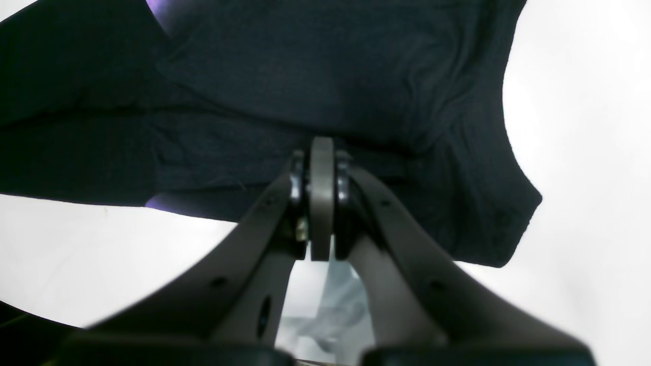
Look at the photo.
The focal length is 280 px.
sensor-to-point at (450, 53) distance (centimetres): 17.3
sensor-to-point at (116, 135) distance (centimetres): 21.6
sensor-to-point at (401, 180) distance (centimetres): 16.9
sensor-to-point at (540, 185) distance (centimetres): 17.0
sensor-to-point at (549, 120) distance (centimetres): 16.8
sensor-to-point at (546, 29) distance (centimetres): 16.5
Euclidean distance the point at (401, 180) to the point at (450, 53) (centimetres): 8.5
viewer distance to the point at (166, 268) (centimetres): 22.0
